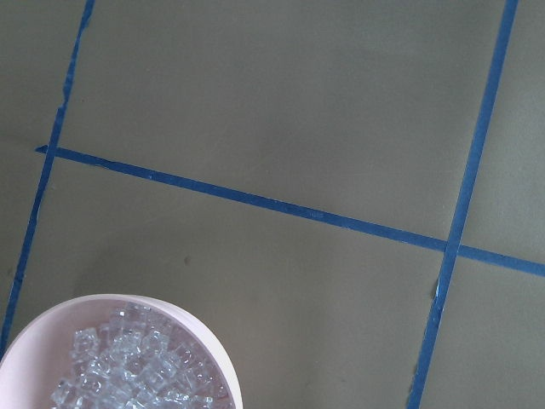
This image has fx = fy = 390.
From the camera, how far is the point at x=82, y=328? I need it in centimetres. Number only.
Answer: 35.0
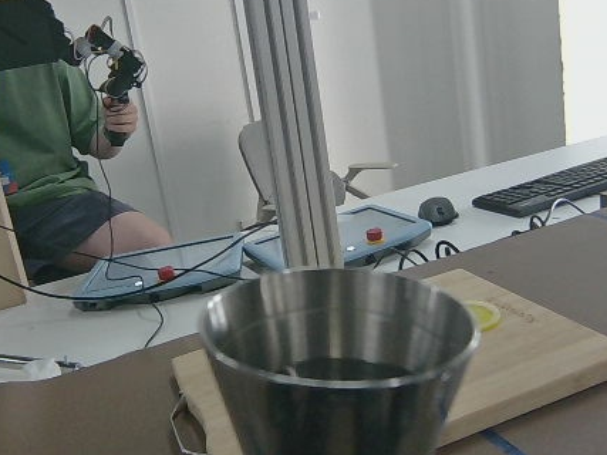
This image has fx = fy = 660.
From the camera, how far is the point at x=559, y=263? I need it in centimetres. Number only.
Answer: 76.0
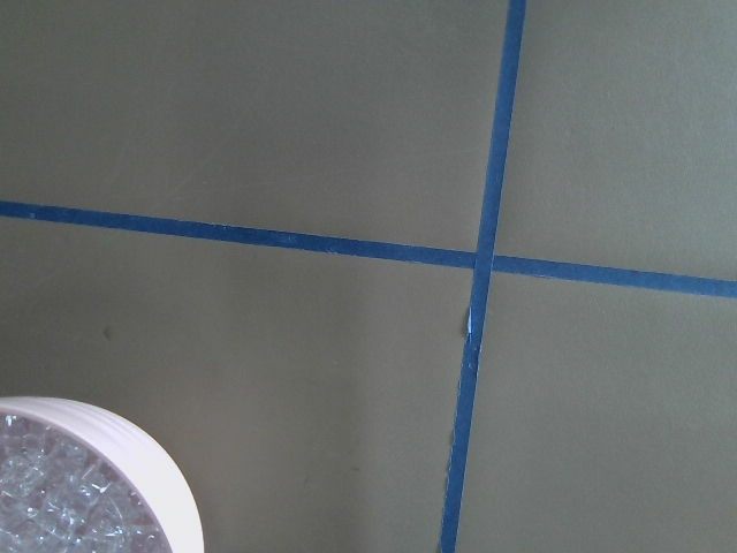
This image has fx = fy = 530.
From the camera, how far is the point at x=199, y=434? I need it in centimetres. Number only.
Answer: 34.4
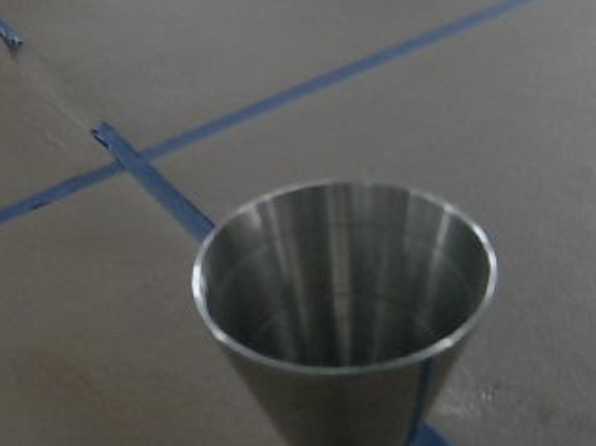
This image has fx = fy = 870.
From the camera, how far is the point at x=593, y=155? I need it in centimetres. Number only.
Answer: 35.3
